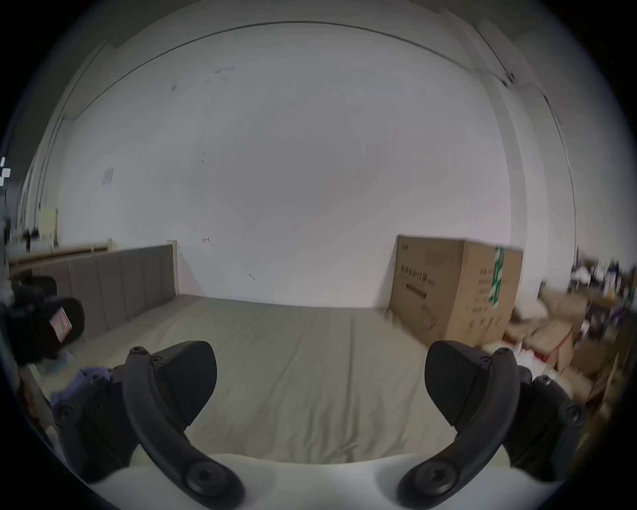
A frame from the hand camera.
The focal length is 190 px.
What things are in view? bed, headboard, cardboard boxes, white wall, black gripper parts
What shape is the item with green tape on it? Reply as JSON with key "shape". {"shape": "cuboid"}
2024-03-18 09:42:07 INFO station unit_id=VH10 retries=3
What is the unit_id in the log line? VH10
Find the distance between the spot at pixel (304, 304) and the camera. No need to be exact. About 118 cm.
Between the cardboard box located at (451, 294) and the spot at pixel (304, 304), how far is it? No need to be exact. About 85 cm.
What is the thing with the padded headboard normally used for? sleeping or resting
